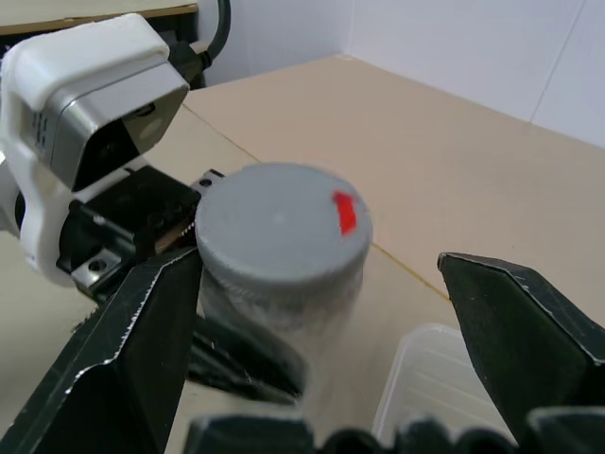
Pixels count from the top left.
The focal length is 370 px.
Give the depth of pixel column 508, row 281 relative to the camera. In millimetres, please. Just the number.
72
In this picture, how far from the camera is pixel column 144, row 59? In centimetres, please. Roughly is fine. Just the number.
11
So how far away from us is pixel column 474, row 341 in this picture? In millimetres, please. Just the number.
84
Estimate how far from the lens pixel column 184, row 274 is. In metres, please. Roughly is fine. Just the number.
0.08
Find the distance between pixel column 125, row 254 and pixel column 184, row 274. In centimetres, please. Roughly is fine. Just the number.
6
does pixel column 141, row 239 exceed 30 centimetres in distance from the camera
no
